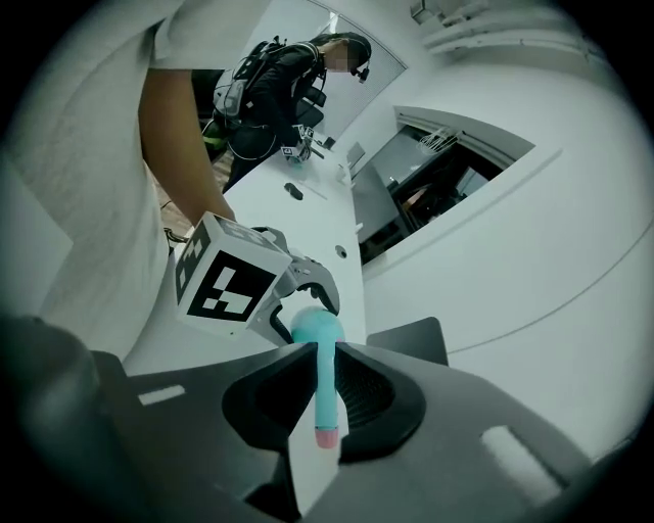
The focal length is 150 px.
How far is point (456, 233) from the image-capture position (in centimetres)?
53.9

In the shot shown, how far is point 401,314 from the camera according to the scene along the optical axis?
63.3cm

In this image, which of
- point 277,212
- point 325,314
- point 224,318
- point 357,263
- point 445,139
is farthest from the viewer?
point 445,139

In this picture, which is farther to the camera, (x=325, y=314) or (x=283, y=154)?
(x=283, y=154)

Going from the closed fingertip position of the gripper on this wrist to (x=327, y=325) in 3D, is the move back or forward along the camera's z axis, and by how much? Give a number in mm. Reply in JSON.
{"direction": "forward", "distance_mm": 77}

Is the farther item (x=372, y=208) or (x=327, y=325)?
(x=372, y=208)

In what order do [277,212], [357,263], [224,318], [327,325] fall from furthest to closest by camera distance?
[357,263] > [277,212] > [327,325] > [224,318]

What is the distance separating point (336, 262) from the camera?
23.72 inches

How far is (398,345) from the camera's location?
368mm

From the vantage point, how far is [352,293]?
22.42 inches

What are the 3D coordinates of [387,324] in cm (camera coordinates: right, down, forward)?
(28.1, 28.6, 66.7)

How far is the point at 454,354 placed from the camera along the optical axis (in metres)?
0.394

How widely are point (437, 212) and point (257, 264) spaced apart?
5.353 ft

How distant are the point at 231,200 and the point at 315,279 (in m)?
0.443

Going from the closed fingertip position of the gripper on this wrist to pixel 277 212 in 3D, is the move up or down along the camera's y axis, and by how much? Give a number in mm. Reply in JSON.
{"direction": "up", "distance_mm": 237}

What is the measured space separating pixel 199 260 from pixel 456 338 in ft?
2.219

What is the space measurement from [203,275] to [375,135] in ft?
8.459

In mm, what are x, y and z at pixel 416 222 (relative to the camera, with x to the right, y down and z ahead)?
(804, -373, 1263)

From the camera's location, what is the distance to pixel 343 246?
0.683 meters

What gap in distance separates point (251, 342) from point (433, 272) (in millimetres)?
688

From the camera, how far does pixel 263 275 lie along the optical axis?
0.361 feet

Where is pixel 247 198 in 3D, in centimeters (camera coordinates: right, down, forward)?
(-27.6, -22.4, 47.6)

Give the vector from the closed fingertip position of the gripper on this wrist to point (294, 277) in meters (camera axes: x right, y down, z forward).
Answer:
(-0.028, -0.038, 0.055)

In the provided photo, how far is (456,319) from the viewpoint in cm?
43.9

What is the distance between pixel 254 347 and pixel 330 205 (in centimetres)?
72.2

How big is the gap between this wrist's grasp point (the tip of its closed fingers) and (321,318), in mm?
92

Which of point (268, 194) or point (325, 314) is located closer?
point (325, 314)
